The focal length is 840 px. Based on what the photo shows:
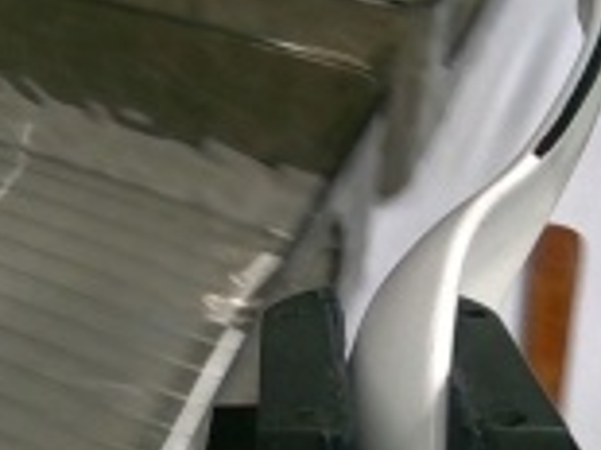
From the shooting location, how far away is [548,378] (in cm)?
24.1

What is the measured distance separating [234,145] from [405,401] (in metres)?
0.187

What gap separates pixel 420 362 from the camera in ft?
0.293

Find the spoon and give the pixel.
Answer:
[471, 257]

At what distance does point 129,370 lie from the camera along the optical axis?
9.77 inches

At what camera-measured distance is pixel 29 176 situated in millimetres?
301

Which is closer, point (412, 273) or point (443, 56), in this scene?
point (412, 273)

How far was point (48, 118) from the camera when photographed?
0.958 feet

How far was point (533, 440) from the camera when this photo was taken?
0.074 m

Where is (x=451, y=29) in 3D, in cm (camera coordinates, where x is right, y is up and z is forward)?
(4.7, 6.1, 27.2)

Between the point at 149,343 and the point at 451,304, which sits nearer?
the point at 451,304

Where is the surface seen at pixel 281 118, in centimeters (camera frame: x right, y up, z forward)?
(-0.6, 3.1, 25.0)

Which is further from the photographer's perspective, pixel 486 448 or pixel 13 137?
pixel 13 137

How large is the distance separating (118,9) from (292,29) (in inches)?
1.97

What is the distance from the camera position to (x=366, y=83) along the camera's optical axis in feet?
0.736

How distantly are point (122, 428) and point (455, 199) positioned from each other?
0.138m

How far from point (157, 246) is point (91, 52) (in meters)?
0.064

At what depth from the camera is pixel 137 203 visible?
29.1cm
